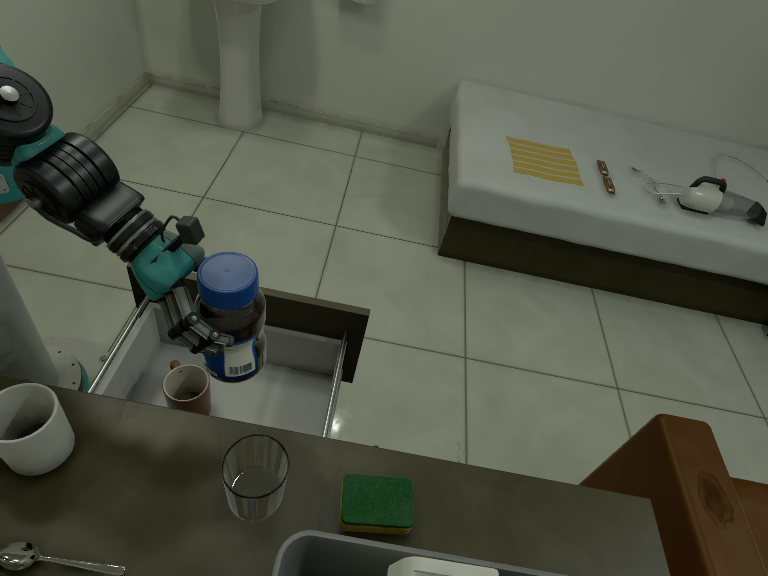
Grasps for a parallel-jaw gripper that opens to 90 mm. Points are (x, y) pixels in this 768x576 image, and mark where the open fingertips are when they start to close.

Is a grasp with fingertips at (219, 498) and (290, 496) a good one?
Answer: Yes

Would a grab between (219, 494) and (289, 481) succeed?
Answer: Yes

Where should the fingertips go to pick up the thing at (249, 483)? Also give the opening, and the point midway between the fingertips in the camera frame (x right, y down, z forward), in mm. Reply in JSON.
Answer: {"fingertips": [[220, 497], [290, 491]], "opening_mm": 90, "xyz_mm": [-170, 273, 670]}

